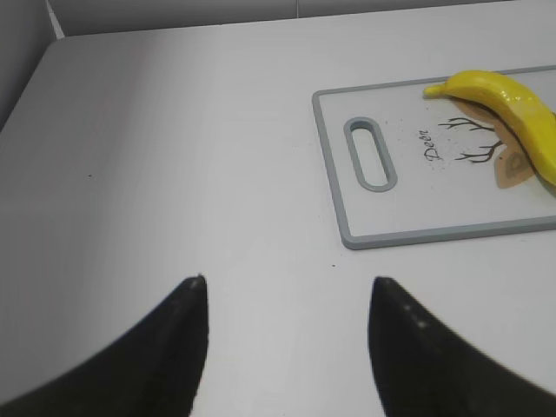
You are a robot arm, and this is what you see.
Operator: In a left-right flipped copy of this image, is the slotted handle located at 369,154 to the left or right of the gripper?
a. right
b. left
Robot: b
Operator: To group a napkin with the slotted handle located at 369,154, which side of the photo, right or left, should it be placed on?
a. right
b. left
Robot: a
Operator: If someone looks at a mirrored copy of this photo, which side, left or right, should they search for the board located at 417,233?
a. left
b. right
Robot: a
